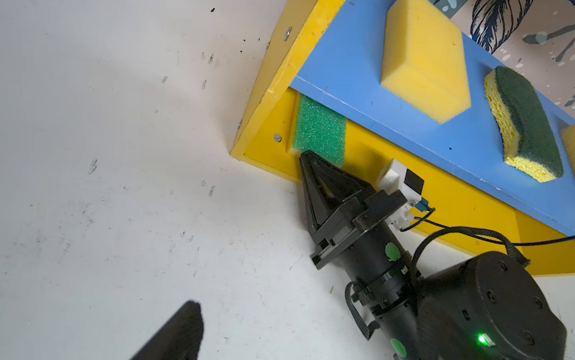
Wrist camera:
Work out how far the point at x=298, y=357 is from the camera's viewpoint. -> Around 0.270 m
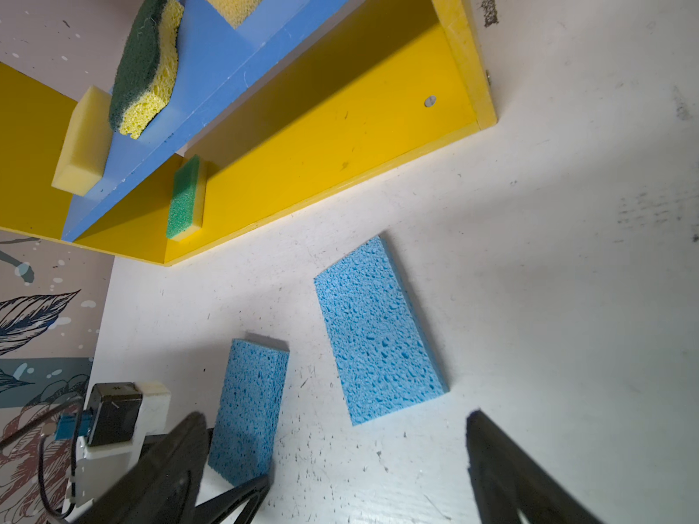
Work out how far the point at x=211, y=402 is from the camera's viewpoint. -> Around 0.342 m
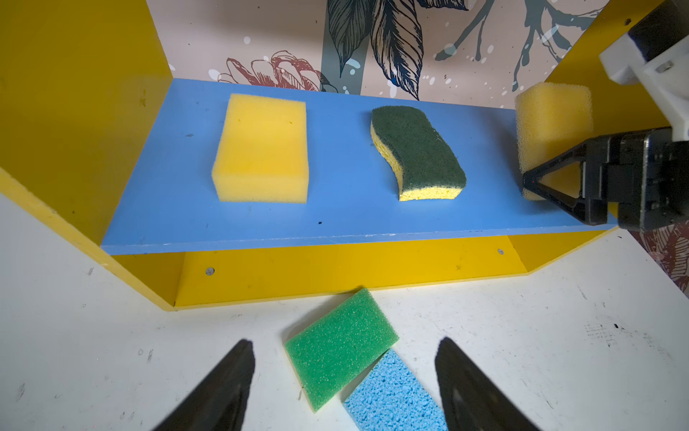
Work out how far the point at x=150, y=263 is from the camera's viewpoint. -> Around 0.222 m
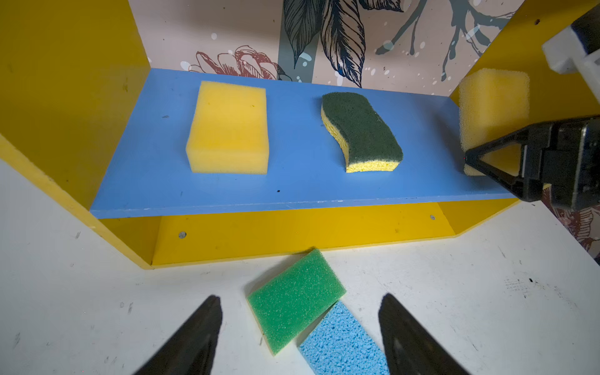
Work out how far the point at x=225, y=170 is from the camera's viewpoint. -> Around 0.201 m
